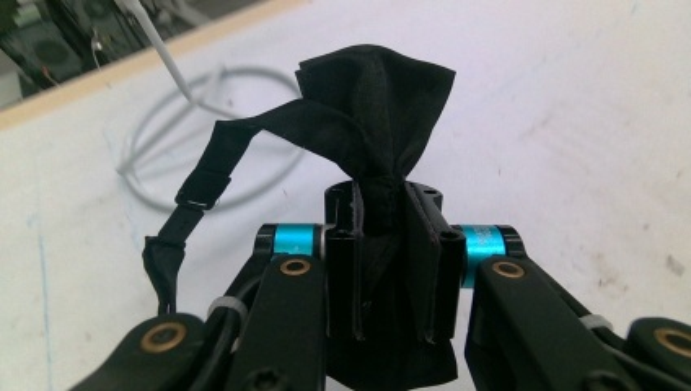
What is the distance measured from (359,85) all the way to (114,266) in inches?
7.46

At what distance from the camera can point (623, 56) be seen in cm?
24.8

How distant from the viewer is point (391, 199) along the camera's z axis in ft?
0.290

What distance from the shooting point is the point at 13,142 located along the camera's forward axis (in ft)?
0.906

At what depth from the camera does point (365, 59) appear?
3.46 inches

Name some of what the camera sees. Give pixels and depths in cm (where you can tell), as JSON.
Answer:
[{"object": "cloth", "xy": [370, 105], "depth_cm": 8.8}, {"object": "strap", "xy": [202, 191]}]

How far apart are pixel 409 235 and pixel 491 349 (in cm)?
3.0

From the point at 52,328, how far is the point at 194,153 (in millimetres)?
126

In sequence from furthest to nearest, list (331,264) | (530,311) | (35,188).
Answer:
(35,188)
(331,264)
(530,311)

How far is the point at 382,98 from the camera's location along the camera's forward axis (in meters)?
0.088

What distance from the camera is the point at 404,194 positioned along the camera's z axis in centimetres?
9.2

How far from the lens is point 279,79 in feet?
0.912

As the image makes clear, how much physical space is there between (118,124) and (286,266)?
0.879ft

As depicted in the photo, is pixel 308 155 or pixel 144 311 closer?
pixel 144 311

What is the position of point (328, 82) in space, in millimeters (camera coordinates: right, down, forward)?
(-4, -29, 90)

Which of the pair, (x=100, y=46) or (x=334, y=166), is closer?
(x=334, y=166)

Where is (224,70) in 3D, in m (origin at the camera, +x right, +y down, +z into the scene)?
(-0.100, -0.103, 0.290)

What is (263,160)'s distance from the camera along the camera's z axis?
233mm
